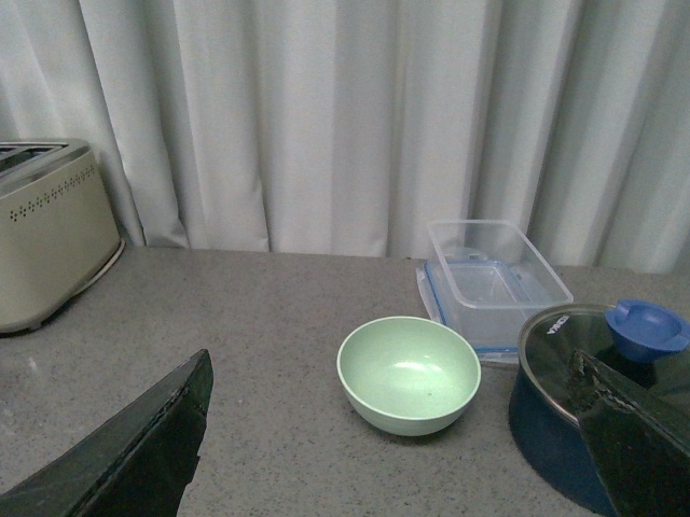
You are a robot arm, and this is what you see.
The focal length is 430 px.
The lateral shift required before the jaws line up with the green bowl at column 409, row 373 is 58 mm right.
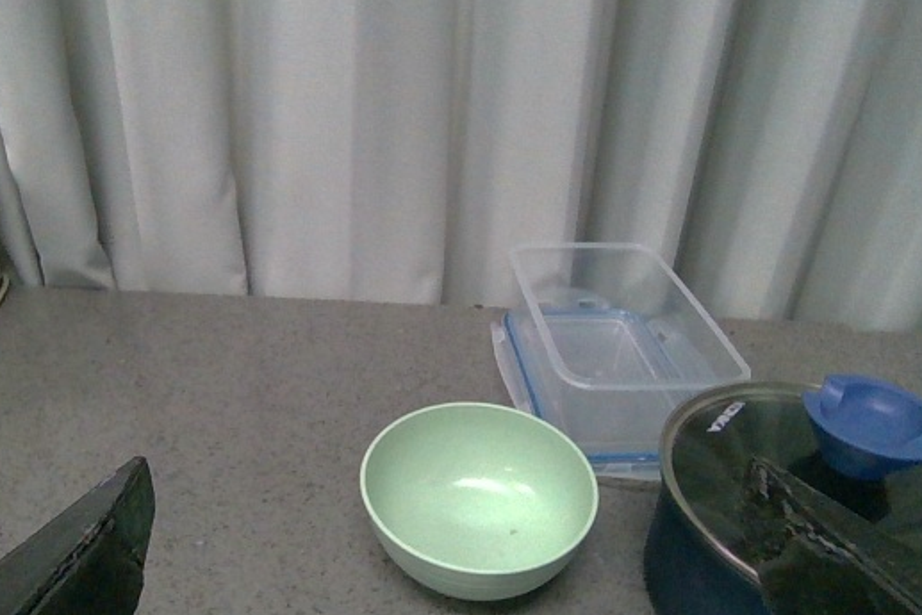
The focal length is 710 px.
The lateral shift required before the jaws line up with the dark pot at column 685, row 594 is 148 mm right.
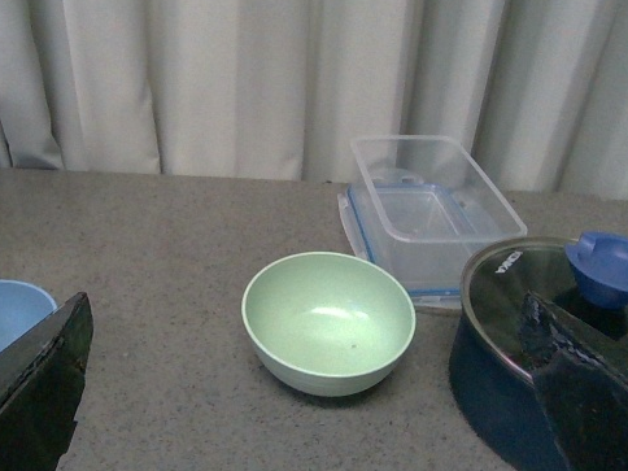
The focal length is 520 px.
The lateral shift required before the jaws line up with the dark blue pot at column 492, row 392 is 150 mm right.
